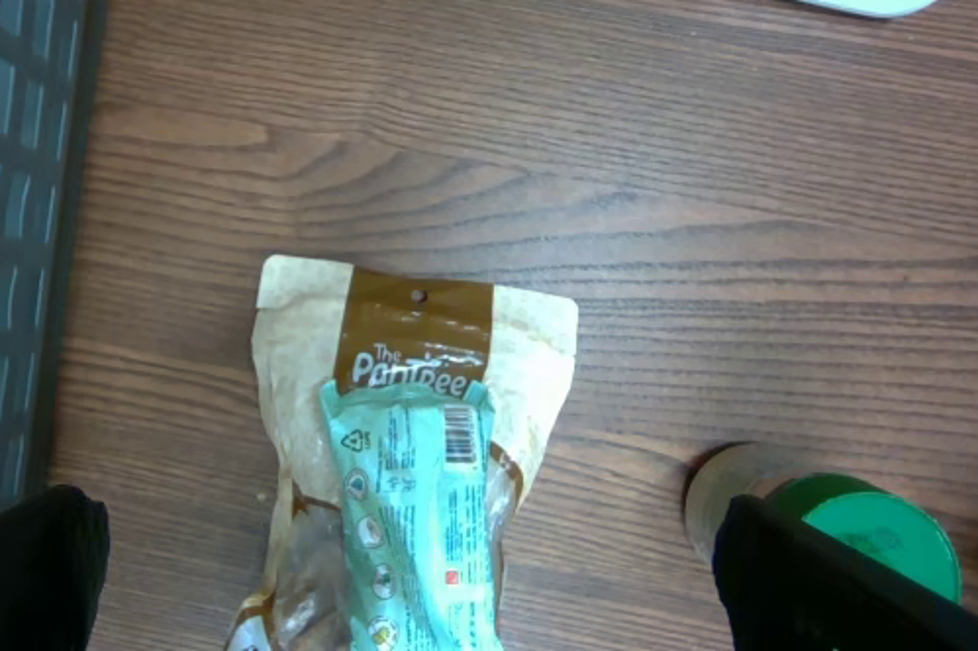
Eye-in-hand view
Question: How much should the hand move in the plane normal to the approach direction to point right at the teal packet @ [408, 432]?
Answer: right: 2 mm and down: 95 mm

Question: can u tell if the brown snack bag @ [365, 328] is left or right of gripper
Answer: left

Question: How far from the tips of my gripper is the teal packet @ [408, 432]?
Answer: approx. 172 mm

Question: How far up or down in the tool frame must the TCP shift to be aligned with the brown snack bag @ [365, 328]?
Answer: down: 68 mm

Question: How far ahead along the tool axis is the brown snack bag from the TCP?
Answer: approx. 186 mm

